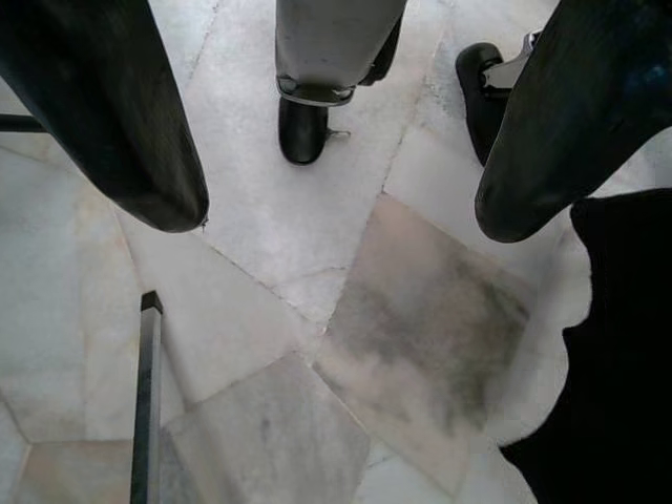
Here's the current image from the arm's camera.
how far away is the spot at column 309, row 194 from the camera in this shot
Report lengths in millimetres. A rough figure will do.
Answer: 592
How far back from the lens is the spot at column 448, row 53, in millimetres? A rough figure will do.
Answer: 583
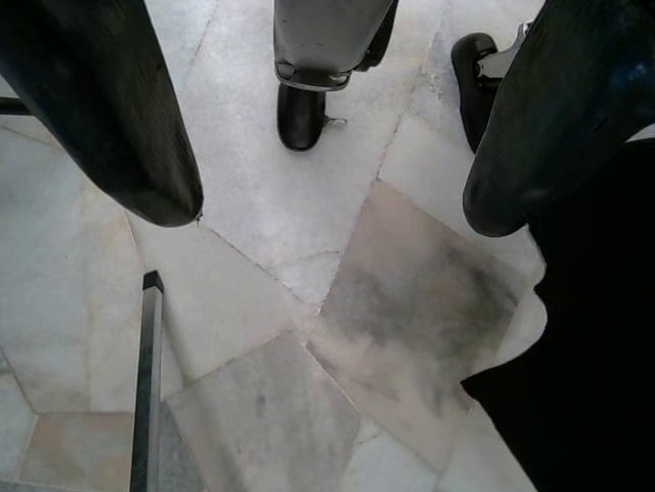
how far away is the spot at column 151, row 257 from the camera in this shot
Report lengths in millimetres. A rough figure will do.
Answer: 594
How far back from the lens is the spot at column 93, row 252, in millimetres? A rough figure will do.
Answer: 596
